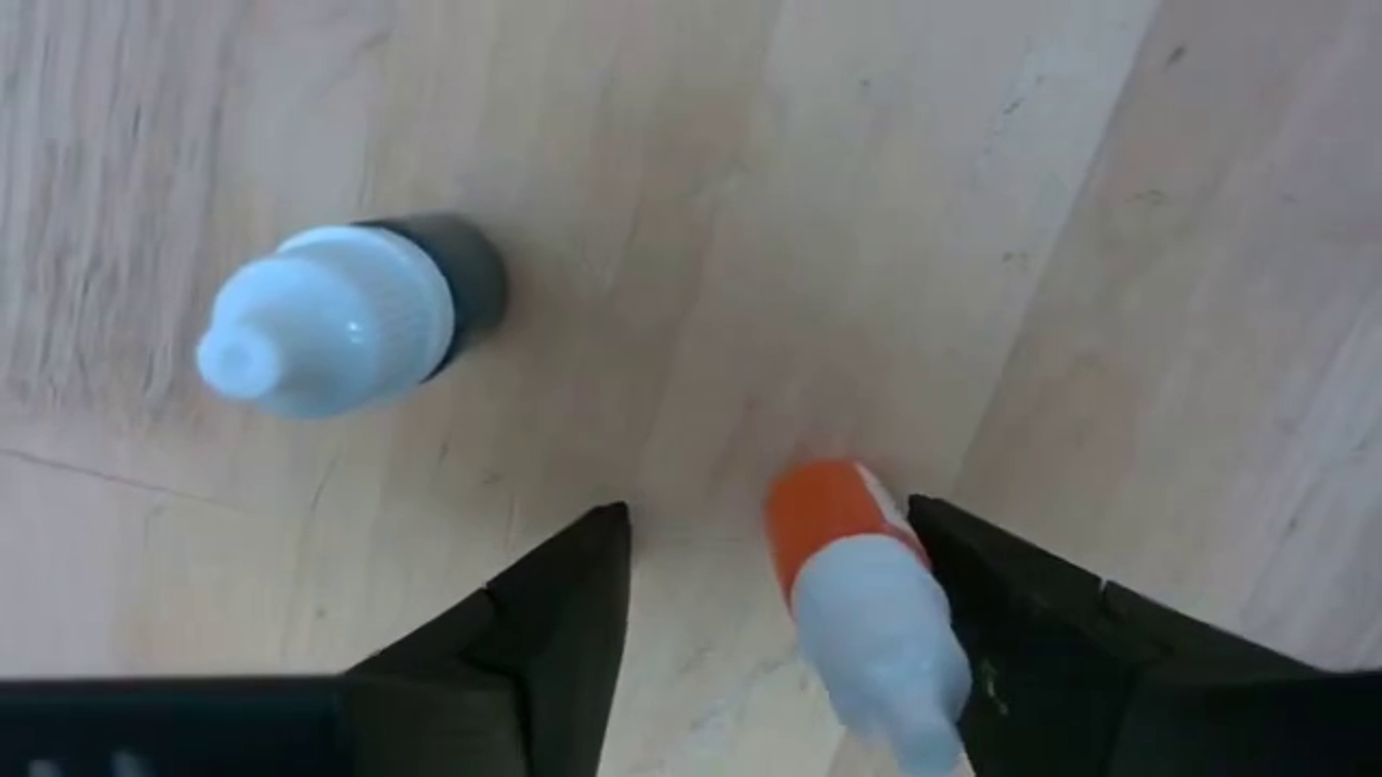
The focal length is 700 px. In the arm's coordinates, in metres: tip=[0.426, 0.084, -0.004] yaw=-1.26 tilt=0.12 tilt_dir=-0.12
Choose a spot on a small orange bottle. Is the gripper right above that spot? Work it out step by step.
Small orange bottle: pixel (832, 538)
Where the gripper would land: (761, 517)
Offset right in the image ≈ 0.004 m
Offset up in the image ≈ 0.009 m (measured parallel to the ground, though from here the point appears below the landing spot)
Image right, in the arm's axes = (cos(yaw), sin(yaw)) = (cos(-1.26), sin(-1.26)) = (0.306, -0.952)
Image up, in the arm's axes = (-sin(yaw), cos(yaw)) = (0.952, 0.306)
Move = offset right × image right + offset up × image up = 0.004 × (0.306, -0.952) + 0.009 × (0.952, 0.306) = (0.010, -0.001) m
Target = tip + move = (0.426, 0.084) + (0.010, -0.001) = (0.436, 0.083) m
Length of the move = √(0.010² + (-0.001)²) = 0.010 m
Lined up (within 0.02 m)? 0.010 < 0.02, so yes
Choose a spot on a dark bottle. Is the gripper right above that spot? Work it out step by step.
Dark bottle: pixel (355, 324)
Where the gripper would land: (761, 517)
Offset right in the image ≈ -0.042 m
Offset up in the image ≈ 0.037 m
Image right, in the arm's axes = (cos(yaw), sin(yaw)) = (cos(-1.26), sin(-1.26)) = (0.306, -0.952)
Image up, in the arm's axes = (-sin(yaw), cos(yaw)) = (0.952, 0.306)
Move = offset right × image right + offset up × image up = -0.042 × (0.306, -0.952) + 0.037 × (0.952, 0.306) = (0.022, 0.051) m
Target = tip + move = (0.426, 0.084) + (0.022, 0.051) = (0.448, 0.135) m
Length of the move = √(0.022² + 0.051²) = 0.056 m
Lined up (within 0.02 m)? 0.056 ≥ 0.02, so no
